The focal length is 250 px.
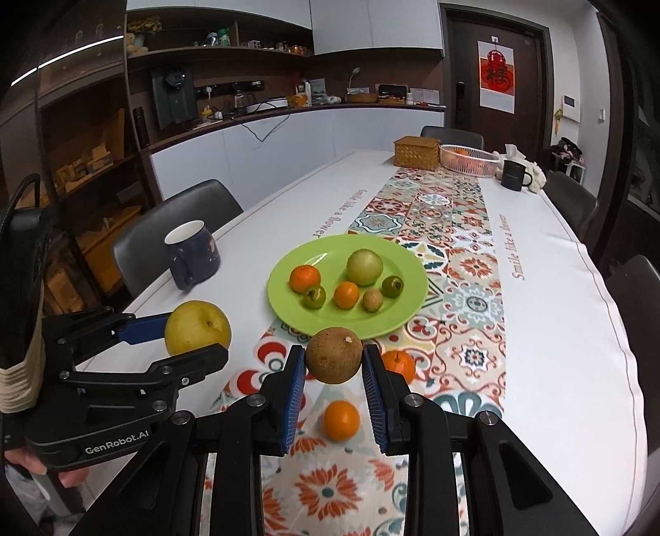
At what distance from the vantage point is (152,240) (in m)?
0.46

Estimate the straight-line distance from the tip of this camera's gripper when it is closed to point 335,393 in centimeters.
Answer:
13.2

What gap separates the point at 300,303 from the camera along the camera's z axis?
332 mm

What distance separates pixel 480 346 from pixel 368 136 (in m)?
1.99

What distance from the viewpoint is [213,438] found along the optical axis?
0.199 ft

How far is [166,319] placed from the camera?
160 millimetres

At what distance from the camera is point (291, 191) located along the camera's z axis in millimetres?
708

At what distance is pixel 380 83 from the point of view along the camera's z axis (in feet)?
5.42

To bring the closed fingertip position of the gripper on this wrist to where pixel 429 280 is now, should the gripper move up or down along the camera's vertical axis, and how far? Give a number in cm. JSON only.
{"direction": "up", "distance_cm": 4.1}

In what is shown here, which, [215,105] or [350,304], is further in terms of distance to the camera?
[215,105]

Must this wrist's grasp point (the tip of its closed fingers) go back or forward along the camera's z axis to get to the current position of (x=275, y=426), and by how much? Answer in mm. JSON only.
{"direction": "back", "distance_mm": 61}

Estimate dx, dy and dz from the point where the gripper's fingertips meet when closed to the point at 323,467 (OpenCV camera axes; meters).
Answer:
(-0.011, 0.124, 0.051)

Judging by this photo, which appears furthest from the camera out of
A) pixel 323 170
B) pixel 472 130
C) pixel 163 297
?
pixel 472 130

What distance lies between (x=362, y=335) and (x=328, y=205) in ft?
1.36

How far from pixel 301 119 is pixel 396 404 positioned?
5.824ft

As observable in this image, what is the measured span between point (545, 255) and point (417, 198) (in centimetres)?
34.6

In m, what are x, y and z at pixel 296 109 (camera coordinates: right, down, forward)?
(-0.241, -1.135, 1.358)

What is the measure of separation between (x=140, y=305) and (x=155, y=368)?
372 millimetres

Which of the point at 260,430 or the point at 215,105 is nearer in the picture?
the point at 260,430

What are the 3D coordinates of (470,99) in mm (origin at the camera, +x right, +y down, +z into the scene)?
(1193, -1616, 1544)

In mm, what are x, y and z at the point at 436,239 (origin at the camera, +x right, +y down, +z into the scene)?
(192, -84, 446)

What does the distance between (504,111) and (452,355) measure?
2.41 m

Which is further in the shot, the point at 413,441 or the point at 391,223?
the point at 391,223

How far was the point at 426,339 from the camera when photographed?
0.28 meters

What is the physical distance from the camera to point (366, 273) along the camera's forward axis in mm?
328

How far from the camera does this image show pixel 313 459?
188mm

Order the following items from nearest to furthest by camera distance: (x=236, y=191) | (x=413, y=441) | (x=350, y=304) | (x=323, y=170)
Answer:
(x=413, y=441) < (x=350, y=304) < (x=323, y=170) < (x=236, y=191)
